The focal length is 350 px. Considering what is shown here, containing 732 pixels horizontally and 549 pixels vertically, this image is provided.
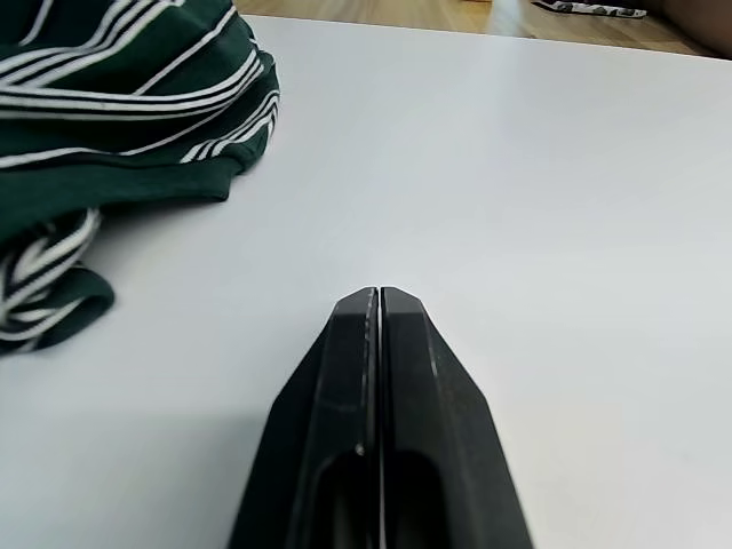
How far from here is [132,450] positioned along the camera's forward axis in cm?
9.2

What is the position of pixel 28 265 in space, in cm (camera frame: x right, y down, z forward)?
(-9.5, -0.7, 9.6)

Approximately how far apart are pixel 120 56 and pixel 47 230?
2.62 inches

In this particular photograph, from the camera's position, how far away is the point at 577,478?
89 mm

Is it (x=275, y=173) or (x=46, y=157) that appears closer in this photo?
(x=46, y=157)

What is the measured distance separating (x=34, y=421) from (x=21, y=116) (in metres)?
0.088

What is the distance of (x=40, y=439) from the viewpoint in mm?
91

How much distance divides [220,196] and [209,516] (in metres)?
0.125

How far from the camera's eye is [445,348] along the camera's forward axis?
70mm

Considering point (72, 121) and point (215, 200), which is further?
point (215, 200)

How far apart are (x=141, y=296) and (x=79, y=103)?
2.58 inches

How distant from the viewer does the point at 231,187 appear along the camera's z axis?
0.169m

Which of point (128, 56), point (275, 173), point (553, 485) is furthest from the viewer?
point (275, 173)

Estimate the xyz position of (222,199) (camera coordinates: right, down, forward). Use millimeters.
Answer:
(-68, -42, 161)

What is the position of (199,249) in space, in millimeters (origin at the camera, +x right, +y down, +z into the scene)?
(-68, -16, 139)

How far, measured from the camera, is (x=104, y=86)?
120 mm

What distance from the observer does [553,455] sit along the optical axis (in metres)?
0.092

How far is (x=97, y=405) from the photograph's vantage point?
0.323ft

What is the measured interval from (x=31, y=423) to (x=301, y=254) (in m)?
0.094

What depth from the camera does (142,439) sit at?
0.309 ft

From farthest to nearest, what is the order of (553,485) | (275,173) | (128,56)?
(275,173)
(128,56)
(553,485)

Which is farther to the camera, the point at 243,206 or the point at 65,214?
the point at 243,206
